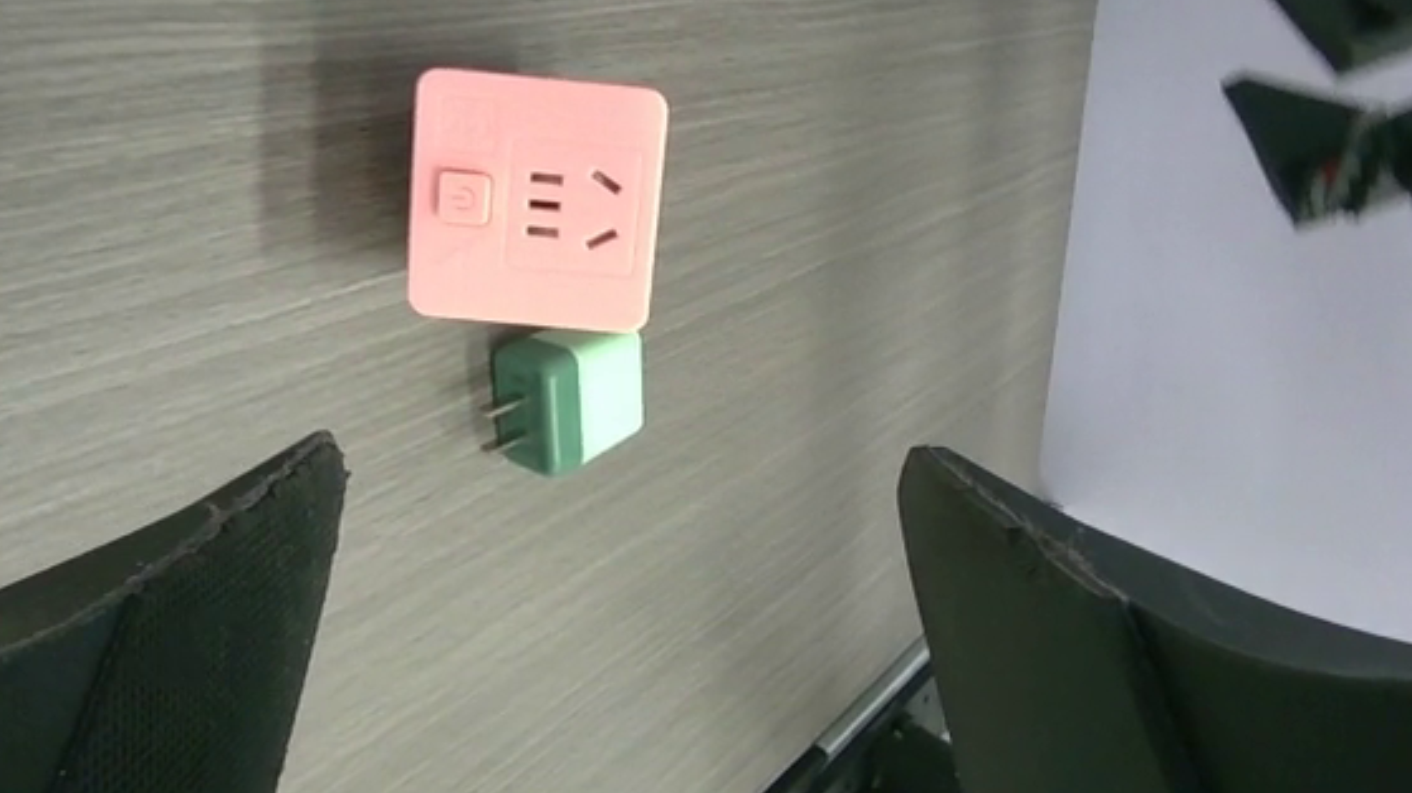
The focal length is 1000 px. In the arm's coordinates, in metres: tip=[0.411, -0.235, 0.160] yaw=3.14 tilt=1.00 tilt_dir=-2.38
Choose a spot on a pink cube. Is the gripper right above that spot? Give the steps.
Pink cube: pixel (534, 220)
Spot straight below the gripper: (194, 304)
Error right in the image ≈ 0.055 m
Error up in the image ≈ 0.020 m
Image right, in the arm's axes = (cos(yaw), sin(yaw)) = (cos(3.14), sin(3.14)) = (-1.000, 0.002)
Image up, in the arm's axes = (-sin(yaw), cos(yaw)) = (-0.002, -1.000)
Move = error right × image right + error up × image up = 0.055 × (-1.000, 0.002) + 0.020 × (-0.002, -1.000) = (-0.055, -0.020) m
Goal = tip + move = (0.411, -0.235) + (-0.055, -0.020) = (0.356, -0.255) m
Distance to move = √((-0.055)² + (-0.020)²) = 0.059 m
Lined up (within 0.02 m)? 0.059 ≥ 0.02, so no
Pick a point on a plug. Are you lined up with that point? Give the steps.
Plug: pixel (567, 387)
Spot straight below the gripper: (194, 304)
Error right in the image ≈ 0.100 m
Error up in the image ≈ -0.040 m
Image right, in the arm's axes = (cos(yaw), sin(yaw)) = (cos(3.14), sin(3.14)) = (-1.000, 0.002)
Image up, in the arm's axes = (-sin(yaw), cos(yaw)) = (-0.002, -1.000)
Move = error right × image right + error up × image up = 0.100 × (-1.000, 0.002) + (-0.040) × (-0.002, -1.000) = (-0.100, 0.040) m
Goal = tip + move = (0.411, -0.235) + (-0.100, 0.040) = (0.311, -0.195) m
Distance to move = √((-0.100)² + 0.040²) = 0.108 m
Lined up (within 0.02 m)? 0.108 ≥ 0.02, so no
